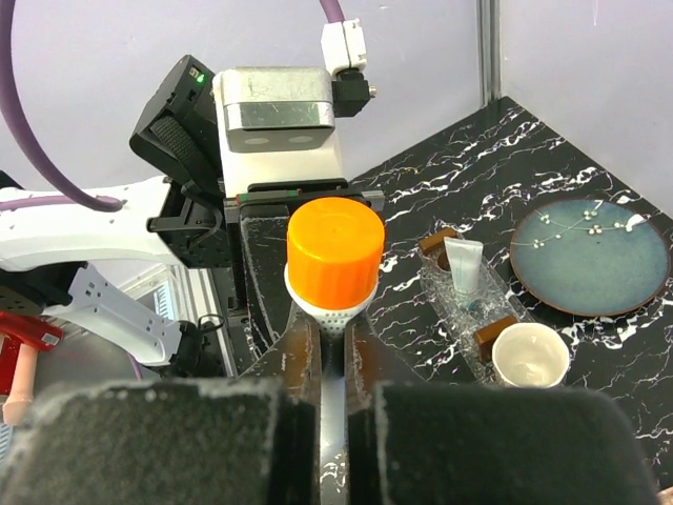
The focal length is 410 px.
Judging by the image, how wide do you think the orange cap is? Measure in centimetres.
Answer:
2.5 cm.
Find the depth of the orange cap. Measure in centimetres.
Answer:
10.6 cm.
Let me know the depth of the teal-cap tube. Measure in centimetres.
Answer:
54.6 cm.
